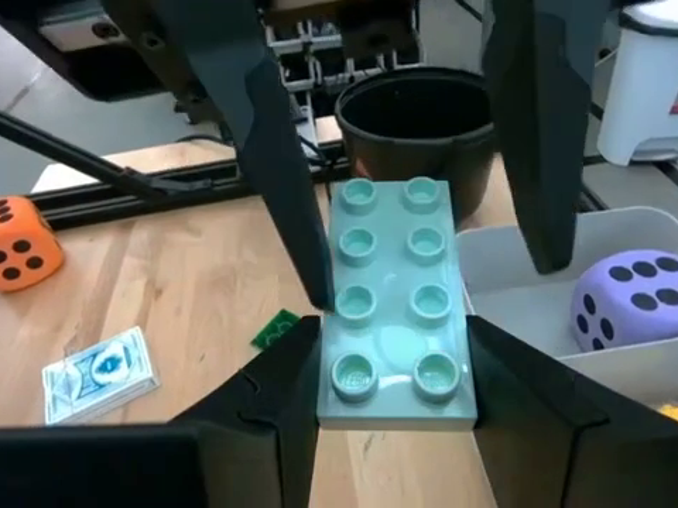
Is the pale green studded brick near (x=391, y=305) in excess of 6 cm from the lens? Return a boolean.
True

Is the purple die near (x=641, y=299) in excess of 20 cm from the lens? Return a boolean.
True

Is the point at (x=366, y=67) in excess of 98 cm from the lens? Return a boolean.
True

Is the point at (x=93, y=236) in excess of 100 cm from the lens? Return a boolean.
False

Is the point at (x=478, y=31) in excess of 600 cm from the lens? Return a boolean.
False

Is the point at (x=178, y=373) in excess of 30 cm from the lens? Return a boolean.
True

